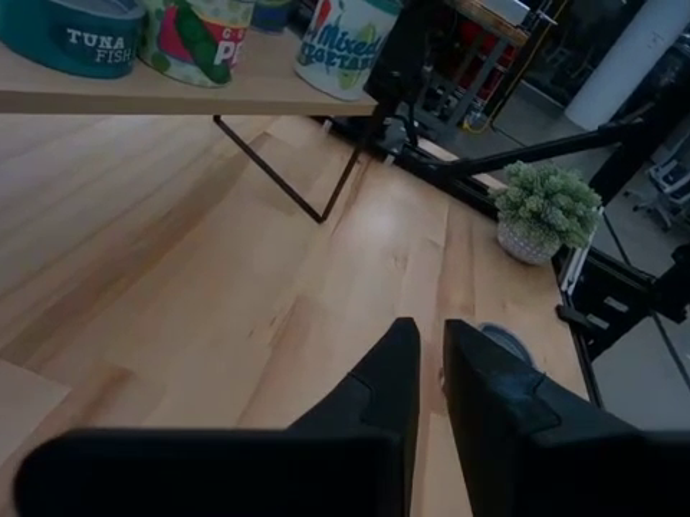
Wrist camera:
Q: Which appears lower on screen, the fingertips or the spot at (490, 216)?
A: the fingertips
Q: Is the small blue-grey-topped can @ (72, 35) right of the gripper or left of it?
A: left
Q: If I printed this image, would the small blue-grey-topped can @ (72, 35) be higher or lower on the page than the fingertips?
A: higher
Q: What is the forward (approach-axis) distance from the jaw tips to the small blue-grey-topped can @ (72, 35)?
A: 15.5 cm
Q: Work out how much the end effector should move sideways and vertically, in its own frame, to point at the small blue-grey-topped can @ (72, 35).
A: 17.0 cm to the left, 8.3 cm up
